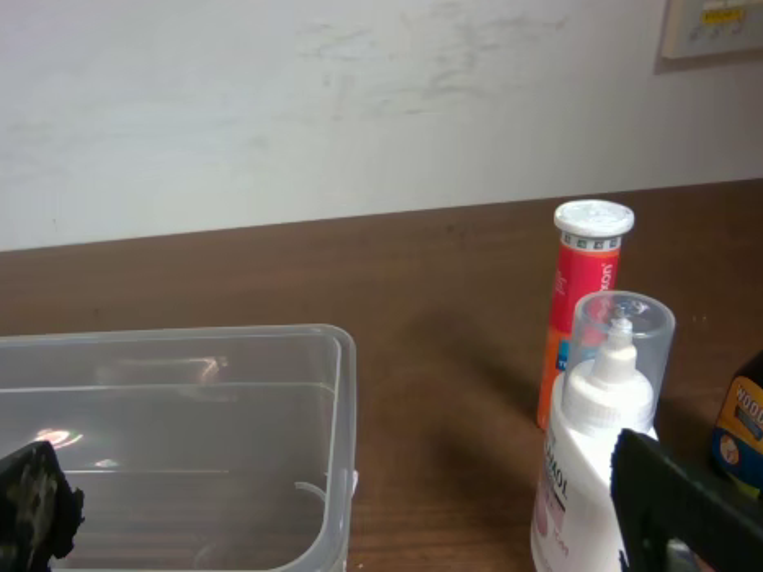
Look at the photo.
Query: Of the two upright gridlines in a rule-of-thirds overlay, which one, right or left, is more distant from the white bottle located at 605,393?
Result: Left
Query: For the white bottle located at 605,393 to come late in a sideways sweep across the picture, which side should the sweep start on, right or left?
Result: Left
